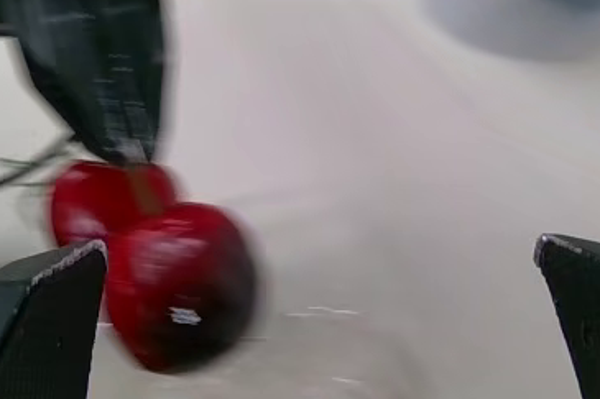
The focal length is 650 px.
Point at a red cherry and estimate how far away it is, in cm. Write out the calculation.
Position in the image: (180, 279)
Endpoints: (148, 217), (214, 358)
Apparent span = √((214 − 148)² + (358 − 217)²) = 156 px
Physical span ≈ 2.6 cm
Depth = focal length × physical span / apparent span = 650 × 2.6 / 156 = 10.8 cm
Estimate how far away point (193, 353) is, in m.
0.104
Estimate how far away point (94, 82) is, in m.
0.120
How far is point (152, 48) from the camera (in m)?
0.128
